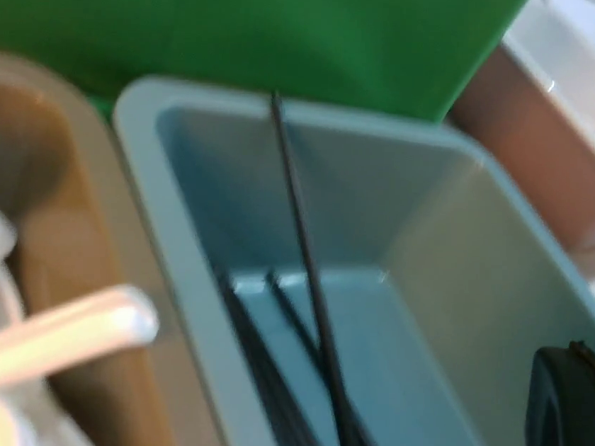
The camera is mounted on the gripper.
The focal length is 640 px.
What's the distance to the point at (129, 90) from the camera position? A rough figure will do. Tell me briefly.
In this image, the depth of the point at (129, 90) is roughly 0.25 meters.
Please report the distance between the lens and the point at (387, 165). A rough figure will do. Tell me briefly.
The point at (387, 165) has a depth from the camera of 0.34 meters.
Checking: how far is the point at (130, 49) from my camera right now? A rough figure will do. Tell me briefly.
The point at (130, 49) is at a depth of 0.24 meters.
From this vantage point, how far off is the point at (274, 156)? A rough figure will do. Tell me briefly.
The estimated depth of the point at (274, 156) from the camera is 0.30 meters.
How much more distant than the point at (102, 176) is the point at (348, 134)? A rough figure will do. Tell me briefly.
In this image, the point at (348, 134) is behind the point at (102, 176) by roughly 0.10 meters.
How distant is the point at (130, 49) from the point at (102, 176)? A rough figure will do. Tell me briefly.
Between the point at (102, 176) and the point at (130, 49), the distance is 0.06 meters.
Guess how far the point at (76, 177) is from the lens. A rough figure will do. Tell me briefly.
The distance between the lens and the point at (76, 177) is 0.21 meters.
need distance the point at (129, 90) to the point at (348, 134)
A rough figure will do. Tell me briefly.
The point at (129, 90) and the point at (348, 134) are 0.11 meters apart.
